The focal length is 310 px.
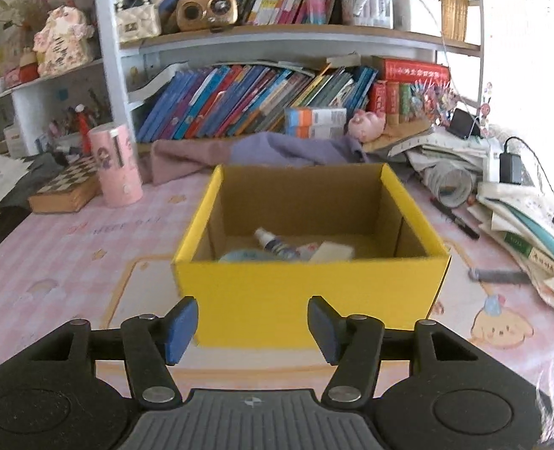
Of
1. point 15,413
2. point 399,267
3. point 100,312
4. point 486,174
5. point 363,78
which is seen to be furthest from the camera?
point 363,78

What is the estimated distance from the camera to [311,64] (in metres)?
0.83

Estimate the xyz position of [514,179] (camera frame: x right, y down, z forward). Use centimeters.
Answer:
(49.7, -9.4, 51.6)

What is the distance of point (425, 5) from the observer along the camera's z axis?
1.766ft

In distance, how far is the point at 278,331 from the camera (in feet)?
0.95

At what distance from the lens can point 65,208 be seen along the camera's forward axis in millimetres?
561

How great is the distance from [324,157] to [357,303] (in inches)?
19.76

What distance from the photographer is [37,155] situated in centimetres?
69.6

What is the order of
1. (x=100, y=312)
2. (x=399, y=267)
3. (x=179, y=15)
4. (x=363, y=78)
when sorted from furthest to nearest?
(x=363, y=78), (x=179, y=15), (x=100, y=312), (x=399, y=267)

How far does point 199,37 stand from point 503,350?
31.81 inches

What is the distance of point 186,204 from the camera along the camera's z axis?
578 mm

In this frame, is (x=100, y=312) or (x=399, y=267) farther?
(x=100, y=312)

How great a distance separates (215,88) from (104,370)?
0.69 m

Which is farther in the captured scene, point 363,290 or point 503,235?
point 503,235

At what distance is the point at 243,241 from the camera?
18.70 inches

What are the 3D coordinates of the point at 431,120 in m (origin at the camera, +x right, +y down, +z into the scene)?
(0.403, -0.266, 0.713)

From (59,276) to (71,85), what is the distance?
2.803 feet

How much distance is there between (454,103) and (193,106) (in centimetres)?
70.9

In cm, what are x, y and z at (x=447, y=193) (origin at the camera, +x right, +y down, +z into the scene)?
(34.3, -6.3, 56.8)

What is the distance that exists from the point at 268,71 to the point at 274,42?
17.9 cm

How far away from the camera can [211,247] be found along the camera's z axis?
0.37m

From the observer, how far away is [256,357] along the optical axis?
301 millimetres

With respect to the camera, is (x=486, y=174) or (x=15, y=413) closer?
(x=15, y=413)
